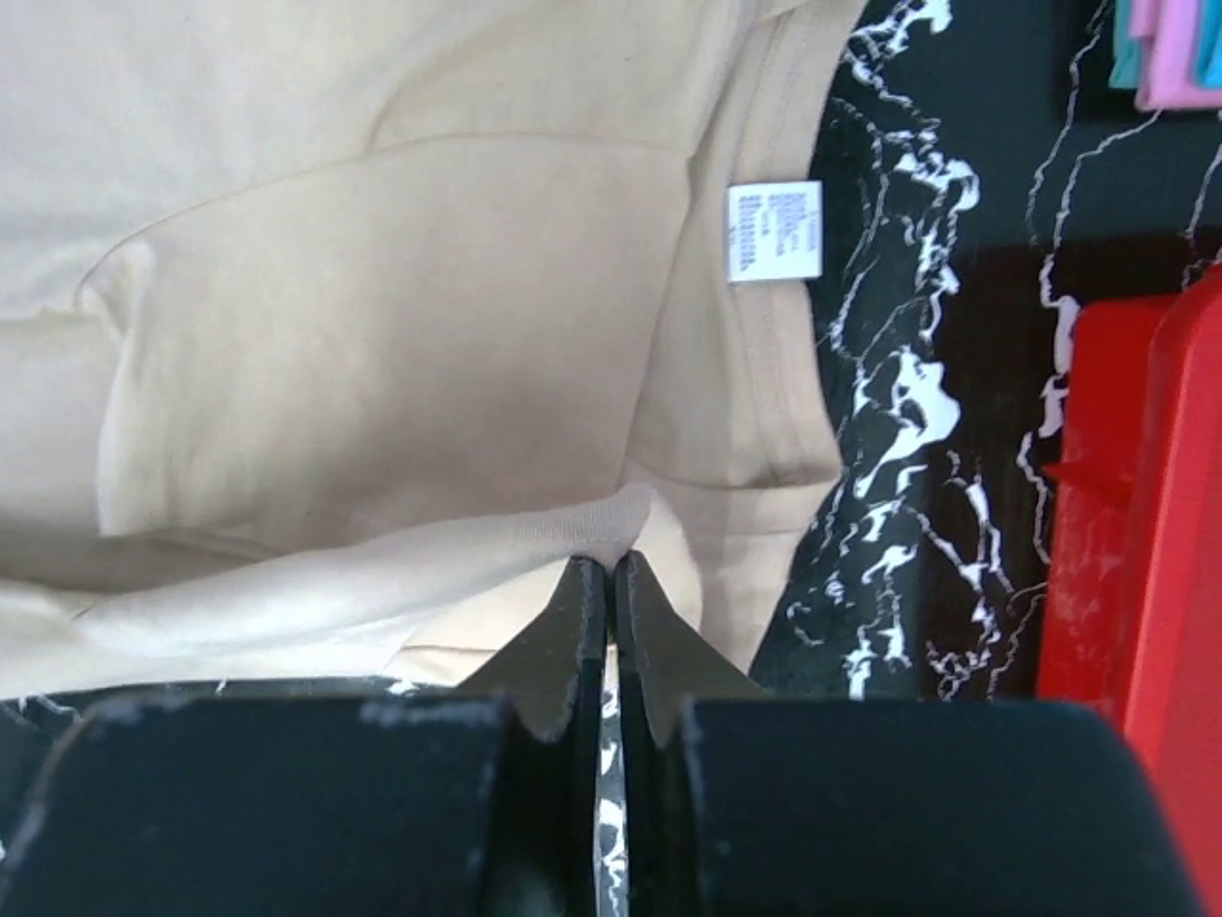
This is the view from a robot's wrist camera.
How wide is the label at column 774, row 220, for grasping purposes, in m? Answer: About 0.030 m across.
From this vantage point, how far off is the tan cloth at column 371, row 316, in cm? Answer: Roughly 25.5 cm from the viewpoint.
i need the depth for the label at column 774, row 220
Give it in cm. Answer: The camera is 24.4 cm from the label at column 774, row 220.
